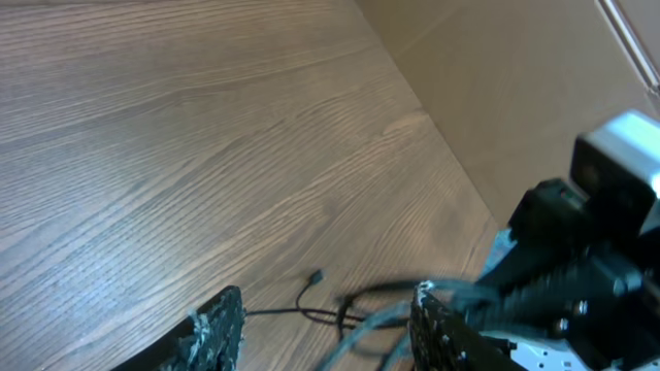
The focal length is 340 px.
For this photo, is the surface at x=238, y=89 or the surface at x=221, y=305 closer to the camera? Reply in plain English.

The surface at x=221, y=305 sits closer.

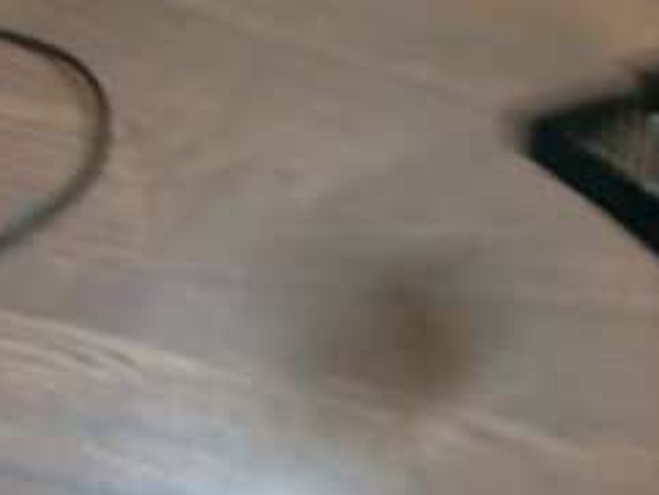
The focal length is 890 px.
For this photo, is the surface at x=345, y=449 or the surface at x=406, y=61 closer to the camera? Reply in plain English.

The surface at x=345, y=449 sits closer.

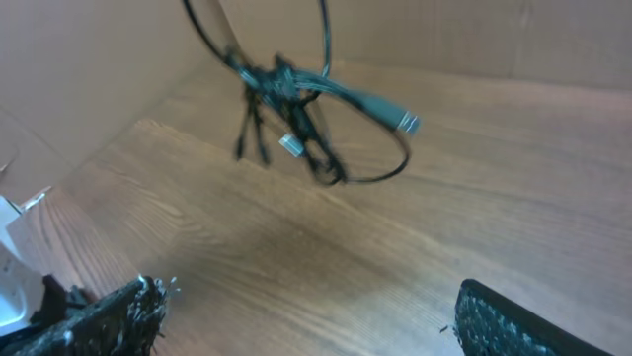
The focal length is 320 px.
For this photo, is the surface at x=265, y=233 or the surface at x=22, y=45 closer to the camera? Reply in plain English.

The surface at x=265, y=233 sits closer.

